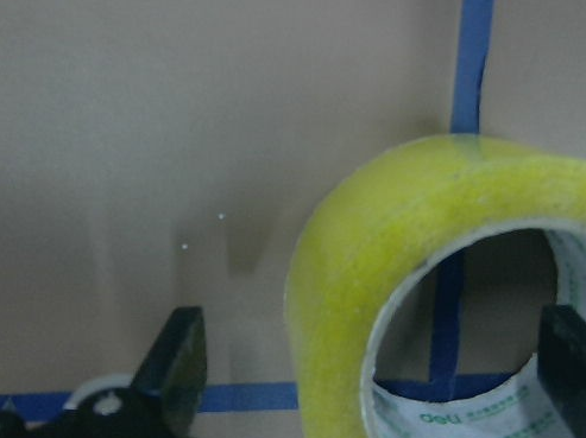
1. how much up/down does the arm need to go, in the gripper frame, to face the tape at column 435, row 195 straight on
Up: 0.043 meters.
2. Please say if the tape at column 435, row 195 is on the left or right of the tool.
Right.
